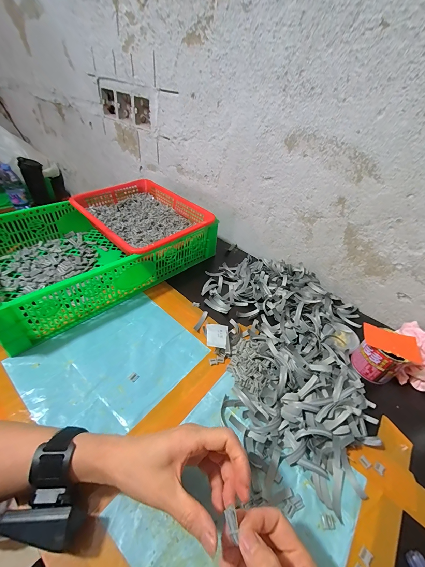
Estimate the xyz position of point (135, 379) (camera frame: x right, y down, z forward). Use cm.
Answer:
(-11.7, 14.7, 37.0)

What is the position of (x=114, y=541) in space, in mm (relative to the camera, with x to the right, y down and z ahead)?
(-99, 261, 245)

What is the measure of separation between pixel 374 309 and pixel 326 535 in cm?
40.6

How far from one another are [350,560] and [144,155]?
95.1cm

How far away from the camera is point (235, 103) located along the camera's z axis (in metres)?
0.52

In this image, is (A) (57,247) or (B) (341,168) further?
(A) (57,247)

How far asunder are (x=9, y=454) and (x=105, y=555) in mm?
137

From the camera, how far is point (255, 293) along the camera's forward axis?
0.53 meters

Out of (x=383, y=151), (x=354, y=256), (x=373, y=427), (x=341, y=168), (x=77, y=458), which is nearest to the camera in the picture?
(x=77, y=458)

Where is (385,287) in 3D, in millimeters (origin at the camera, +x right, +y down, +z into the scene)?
(350, 8, 488)

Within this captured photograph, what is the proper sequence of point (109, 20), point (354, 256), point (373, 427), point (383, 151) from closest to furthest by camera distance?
point (373, 427) < point (383, 151) < point (354, 256) < point (109, 20)

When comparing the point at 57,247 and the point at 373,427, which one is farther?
the point at 57,247

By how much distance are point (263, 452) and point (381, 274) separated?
0.40m

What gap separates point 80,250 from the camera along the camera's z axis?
0.57 metres

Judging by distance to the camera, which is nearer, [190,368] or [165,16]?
[190,368]

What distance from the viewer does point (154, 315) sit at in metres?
0.47

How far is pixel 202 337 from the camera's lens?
447 millimetres

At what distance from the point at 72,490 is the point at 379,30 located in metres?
0.69

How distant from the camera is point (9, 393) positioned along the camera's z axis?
1.096 ft

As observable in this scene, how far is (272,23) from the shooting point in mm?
417

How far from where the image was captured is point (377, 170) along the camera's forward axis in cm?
41.4

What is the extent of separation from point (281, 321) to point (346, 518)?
277 mm

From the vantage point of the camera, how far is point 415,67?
0.34 metres
